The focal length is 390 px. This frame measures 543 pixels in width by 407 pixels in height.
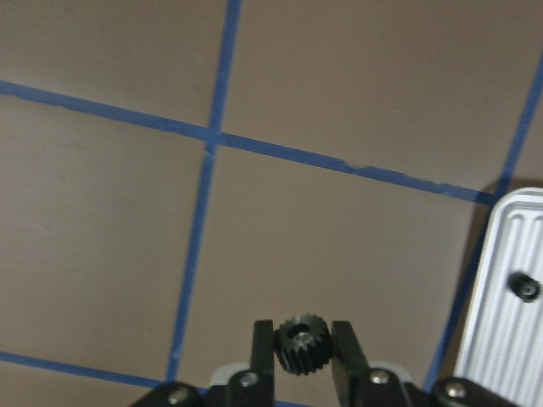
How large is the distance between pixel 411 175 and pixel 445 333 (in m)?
0.157

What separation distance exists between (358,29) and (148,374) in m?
0.348

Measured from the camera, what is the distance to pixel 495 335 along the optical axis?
364 mm

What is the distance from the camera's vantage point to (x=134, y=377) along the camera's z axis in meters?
0.369

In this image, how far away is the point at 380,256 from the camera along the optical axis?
0.342 meters

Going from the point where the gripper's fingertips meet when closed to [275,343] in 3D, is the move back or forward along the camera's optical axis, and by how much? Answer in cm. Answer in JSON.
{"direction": "back", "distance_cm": 1.8}

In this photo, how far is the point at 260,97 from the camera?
0.303 m

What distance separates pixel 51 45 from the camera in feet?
0.949

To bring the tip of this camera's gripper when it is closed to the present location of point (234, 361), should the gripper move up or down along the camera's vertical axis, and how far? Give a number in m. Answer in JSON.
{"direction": "down", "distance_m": 0.089}

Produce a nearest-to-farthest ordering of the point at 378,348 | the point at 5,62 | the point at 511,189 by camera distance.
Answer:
the point at 5,62 → the point at 511,189 → the point at 378,348

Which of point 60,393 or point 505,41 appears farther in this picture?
point 60,393

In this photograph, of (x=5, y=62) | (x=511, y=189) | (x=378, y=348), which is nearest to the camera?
(x=5, y=62)

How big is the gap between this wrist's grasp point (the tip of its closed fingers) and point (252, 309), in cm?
19.8

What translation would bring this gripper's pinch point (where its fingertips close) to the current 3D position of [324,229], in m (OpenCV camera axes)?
(0.031, -0.036, 0.173)

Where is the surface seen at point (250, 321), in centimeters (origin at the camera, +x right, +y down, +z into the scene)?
(-2.0, 10.7, 35.6)

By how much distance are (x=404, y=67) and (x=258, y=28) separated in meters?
0.114

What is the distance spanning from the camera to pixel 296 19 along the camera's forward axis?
0.288 meters

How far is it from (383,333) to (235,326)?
0.444 feet

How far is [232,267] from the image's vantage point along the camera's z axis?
34.1 centimetres

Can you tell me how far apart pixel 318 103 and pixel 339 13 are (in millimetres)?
65

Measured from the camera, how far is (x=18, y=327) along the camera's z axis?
35.2 cm

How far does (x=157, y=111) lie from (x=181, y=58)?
1.74 inches

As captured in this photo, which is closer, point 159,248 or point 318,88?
point 318,88

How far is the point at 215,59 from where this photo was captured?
29.5 cm

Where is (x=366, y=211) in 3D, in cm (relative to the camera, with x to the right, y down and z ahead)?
(7.8, 0.7, 33.0)

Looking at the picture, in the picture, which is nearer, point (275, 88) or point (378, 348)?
point (275, 88)

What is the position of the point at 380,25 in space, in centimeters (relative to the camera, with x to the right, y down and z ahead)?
(7.9, -13.2, 29.1)
